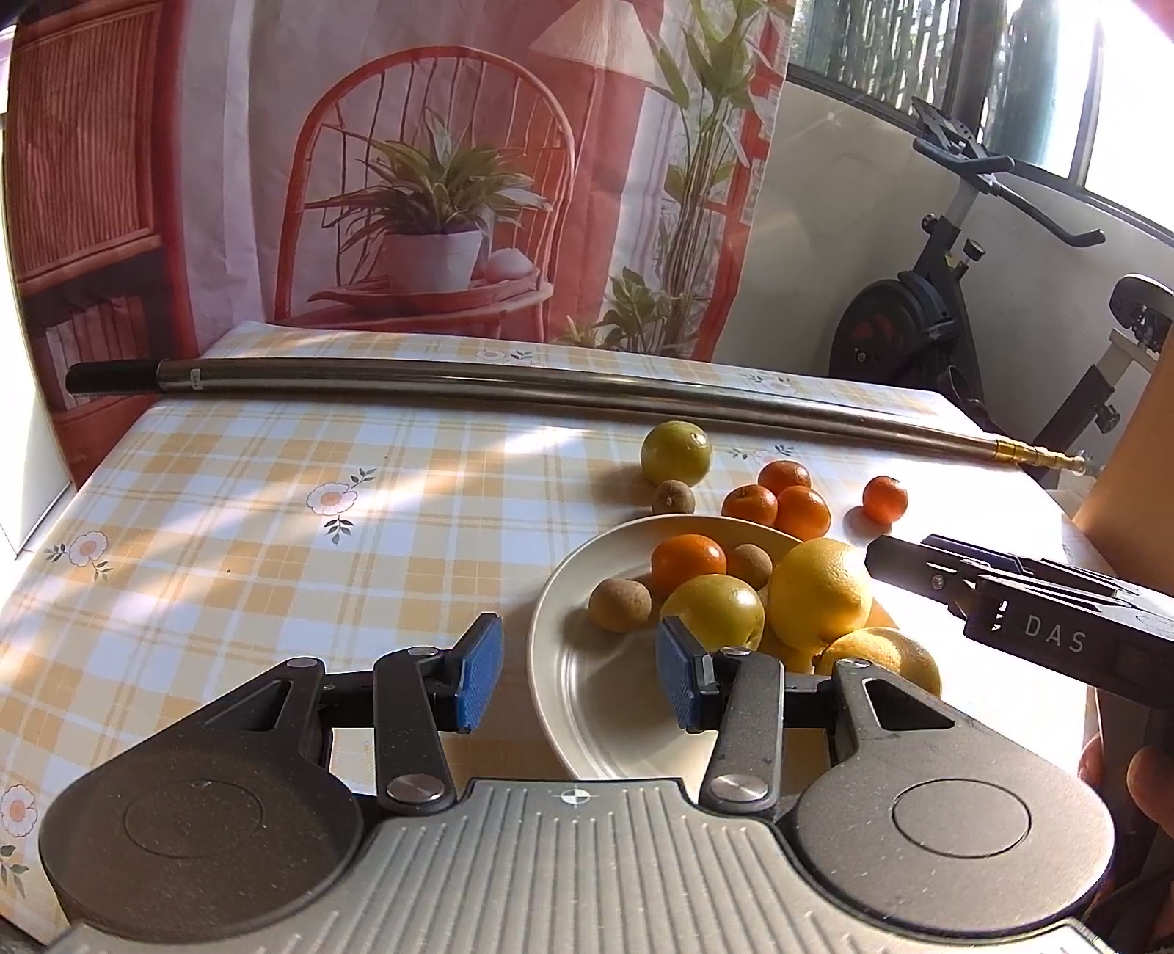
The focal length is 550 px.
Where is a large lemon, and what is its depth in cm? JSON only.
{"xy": [826, 595], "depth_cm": 23.3}
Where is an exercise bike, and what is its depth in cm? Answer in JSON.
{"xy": [940, 294], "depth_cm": 103.7}
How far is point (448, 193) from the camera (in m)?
0.60
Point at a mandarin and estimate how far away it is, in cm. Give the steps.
Position in the image: (687, 562)
Edges: (651, 572), (721, 547)
Size in the image = √((721 - 651)² + (572 - 547)²) = 74 px
Physical size ≈ 3.7 cm
Depth = focal length · physical size / size in the image = 550 · 3.7 / 74 = 27.5 cm
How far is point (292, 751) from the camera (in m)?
0.06
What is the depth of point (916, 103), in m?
0.88
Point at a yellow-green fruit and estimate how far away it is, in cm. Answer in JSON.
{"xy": [712, 610], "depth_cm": 22.0}
